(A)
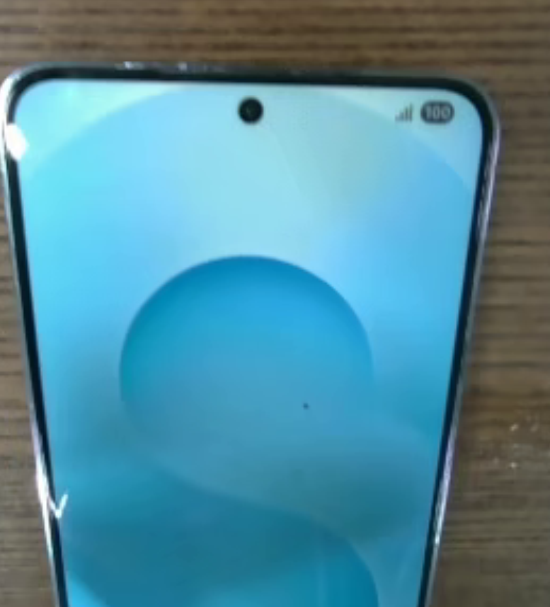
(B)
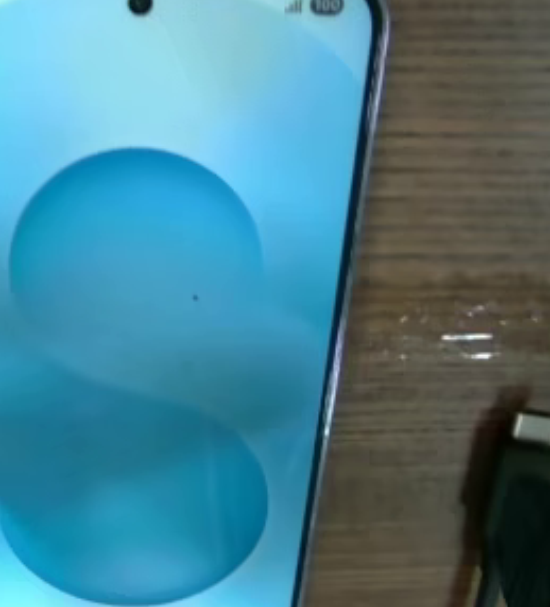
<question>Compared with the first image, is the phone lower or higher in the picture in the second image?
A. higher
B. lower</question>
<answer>A. higher</answer>
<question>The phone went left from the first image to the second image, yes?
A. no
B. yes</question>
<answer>B. yes</answer>
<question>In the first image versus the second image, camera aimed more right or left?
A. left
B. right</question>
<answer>A. left</answer>
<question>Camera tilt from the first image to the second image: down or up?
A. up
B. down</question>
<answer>B. down</answer>
